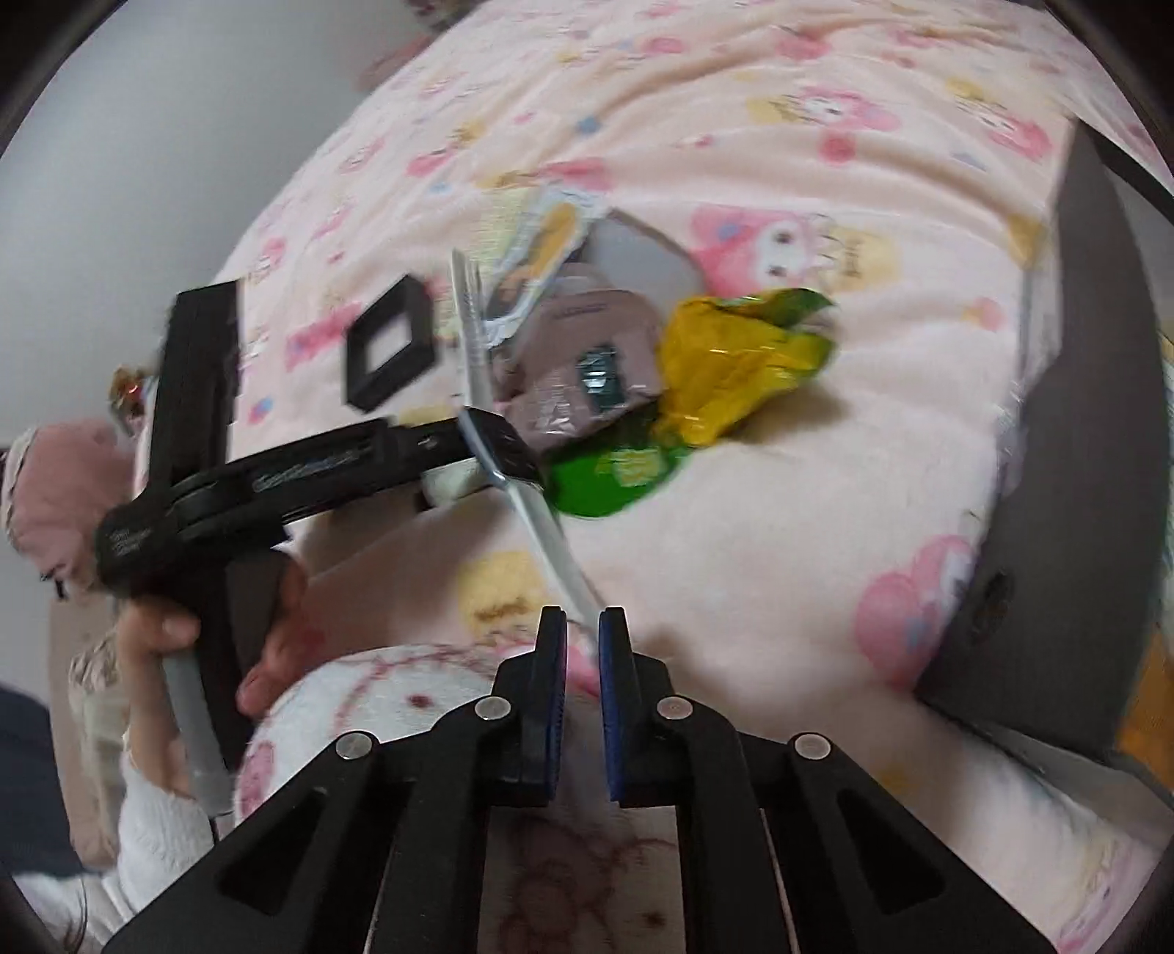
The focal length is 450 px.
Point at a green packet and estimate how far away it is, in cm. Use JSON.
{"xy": [613, 468], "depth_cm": 17.6}
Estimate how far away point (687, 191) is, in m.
0.200
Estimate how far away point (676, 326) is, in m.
0.161
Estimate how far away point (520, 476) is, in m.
0.172
